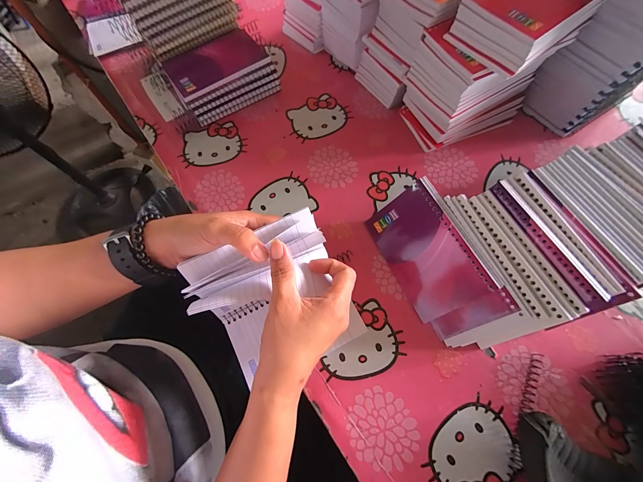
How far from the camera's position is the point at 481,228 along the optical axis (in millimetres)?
270

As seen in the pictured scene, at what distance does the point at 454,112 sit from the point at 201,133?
0.332 meters

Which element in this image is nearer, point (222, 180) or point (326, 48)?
point (222, 180)

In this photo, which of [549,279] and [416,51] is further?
[416,51]

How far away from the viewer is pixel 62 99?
5.236 feet

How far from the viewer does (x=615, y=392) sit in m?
0.261

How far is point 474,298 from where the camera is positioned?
0.265 meters

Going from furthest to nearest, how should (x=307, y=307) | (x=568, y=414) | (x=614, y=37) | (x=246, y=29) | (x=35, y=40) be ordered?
1. (x=35, y=40)
2. (x=246, y=29)
3. (x=614, y=37)
4. (x=568, y=414)
5. (x=307, y=307)

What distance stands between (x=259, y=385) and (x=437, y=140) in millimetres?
339

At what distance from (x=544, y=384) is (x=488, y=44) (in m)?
0.328

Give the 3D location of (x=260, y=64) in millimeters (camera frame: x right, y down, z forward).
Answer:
(-83, -240, 381)

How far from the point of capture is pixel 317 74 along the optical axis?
0.436 metres

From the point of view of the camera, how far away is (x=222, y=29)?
1.371 ft

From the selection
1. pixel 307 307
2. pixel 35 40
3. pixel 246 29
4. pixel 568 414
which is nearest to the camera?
pixel 307 307

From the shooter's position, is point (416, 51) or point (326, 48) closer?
point (416, 51)

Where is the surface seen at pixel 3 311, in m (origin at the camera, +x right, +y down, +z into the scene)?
(-0.288, 0.064, 0.253)

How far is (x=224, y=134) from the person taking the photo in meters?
0.399

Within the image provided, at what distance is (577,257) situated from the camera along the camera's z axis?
0.821 feet

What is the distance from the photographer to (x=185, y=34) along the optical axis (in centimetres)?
39.7

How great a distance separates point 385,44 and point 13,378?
0.470 meters

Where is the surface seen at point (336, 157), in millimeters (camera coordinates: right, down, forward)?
(21, -112, 376)

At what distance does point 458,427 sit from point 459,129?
33.1 cm

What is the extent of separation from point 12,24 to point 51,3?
6.775 ft
